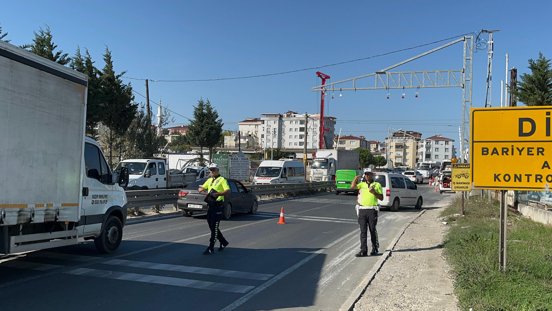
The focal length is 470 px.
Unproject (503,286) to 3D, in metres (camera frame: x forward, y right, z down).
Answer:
(6.28, 3.04, 1.74)

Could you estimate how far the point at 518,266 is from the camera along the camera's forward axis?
7525 millimetres

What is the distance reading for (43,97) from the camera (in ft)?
23.3

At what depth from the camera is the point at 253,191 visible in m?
26.2

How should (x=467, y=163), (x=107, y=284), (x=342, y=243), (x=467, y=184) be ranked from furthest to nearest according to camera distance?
(x=467, y=163) > (x=467, y=184) > (x=342, y=243) > (x=107, y=284)

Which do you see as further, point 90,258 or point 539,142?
point 90,258

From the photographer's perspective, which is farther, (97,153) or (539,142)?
(97,153)

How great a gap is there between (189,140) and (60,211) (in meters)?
38.9

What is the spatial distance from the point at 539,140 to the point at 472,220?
26.7 feet

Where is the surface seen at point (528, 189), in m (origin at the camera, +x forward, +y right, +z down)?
(7.34, 3.93, 0.53)

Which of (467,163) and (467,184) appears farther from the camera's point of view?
(467,163)

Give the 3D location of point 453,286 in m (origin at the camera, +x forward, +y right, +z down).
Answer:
(7.22, 2.73, 2.01)

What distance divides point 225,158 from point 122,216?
17.1 metres

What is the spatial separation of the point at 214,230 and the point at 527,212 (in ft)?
38.8

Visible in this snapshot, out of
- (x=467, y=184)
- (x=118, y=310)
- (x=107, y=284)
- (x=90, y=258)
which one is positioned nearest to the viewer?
(x=118, y=310)

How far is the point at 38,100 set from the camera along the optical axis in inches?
276

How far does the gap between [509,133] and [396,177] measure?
15.0 meters

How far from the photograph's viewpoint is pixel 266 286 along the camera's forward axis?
286 inches

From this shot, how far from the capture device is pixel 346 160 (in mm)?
42401

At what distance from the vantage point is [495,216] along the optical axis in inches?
641

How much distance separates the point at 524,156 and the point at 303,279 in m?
4.03

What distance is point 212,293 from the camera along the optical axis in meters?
6.73

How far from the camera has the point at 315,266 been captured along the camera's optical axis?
901cm
